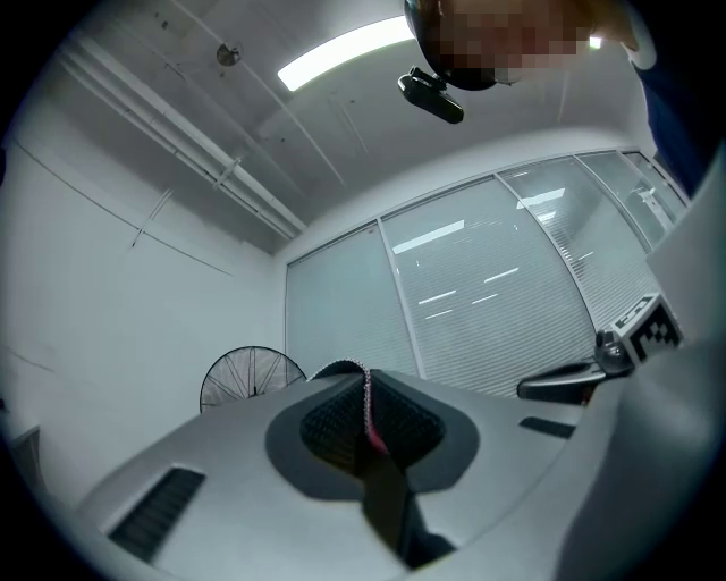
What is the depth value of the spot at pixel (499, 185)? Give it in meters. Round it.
approx. 1.01 meters

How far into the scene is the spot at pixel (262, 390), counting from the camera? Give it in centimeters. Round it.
approx. 90 centimeters

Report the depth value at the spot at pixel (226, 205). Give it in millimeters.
approx. 1466 millimeters

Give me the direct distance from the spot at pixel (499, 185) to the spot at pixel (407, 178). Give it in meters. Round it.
approx. 0.81 meters

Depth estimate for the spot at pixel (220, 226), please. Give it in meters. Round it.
approx. 1.35 meters

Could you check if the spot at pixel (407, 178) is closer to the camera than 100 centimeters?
no

